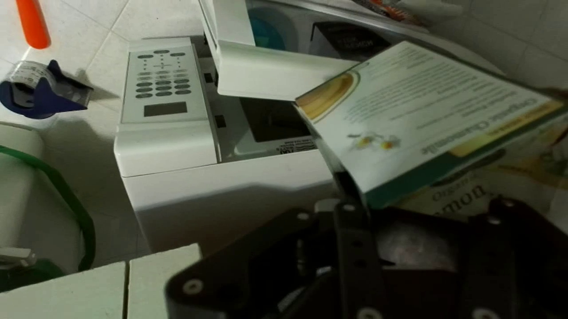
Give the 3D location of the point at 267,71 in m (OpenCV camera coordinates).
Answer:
(-0.015, -0.069, 0.249)

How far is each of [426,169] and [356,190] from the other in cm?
3.4

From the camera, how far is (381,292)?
76mm

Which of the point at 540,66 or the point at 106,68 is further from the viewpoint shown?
the point at 106,68

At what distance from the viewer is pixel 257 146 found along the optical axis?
319 millimetres

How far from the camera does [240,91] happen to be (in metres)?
0.254

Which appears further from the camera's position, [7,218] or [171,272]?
[7,218]

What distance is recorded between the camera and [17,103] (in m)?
0.406

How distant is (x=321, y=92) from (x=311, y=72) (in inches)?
3.15

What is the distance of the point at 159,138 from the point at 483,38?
452 millimetres

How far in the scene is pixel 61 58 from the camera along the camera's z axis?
432 mm

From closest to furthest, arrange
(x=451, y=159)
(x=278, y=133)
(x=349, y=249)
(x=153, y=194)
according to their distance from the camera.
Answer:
(x=349, y=249)
(x=451, y=159)
(x=153, y=194)
(x=278, y=133)

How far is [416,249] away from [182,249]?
0.175 metres

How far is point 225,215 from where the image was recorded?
0.336m

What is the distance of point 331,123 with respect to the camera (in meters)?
0.163

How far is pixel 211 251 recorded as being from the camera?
0.371 metres

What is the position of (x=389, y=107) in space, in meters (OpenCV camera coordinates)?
(0.049, -0.025, 0.156)

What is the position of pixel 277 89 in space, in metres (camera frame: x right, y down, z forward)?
(-0.008, -0.057, 0.261)

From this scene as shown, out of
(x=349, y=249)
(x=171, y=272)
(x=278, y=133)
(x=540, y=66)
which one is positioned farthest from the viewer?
(x=540, y=66)

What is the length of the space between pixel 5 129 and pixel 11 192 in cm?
12.0

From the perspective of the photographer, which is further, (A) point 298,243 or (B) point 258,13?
(B) point 258,13

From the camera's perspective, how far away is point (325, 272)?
9.7 centimetres

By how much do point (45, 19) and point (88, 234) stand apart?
0.315 m
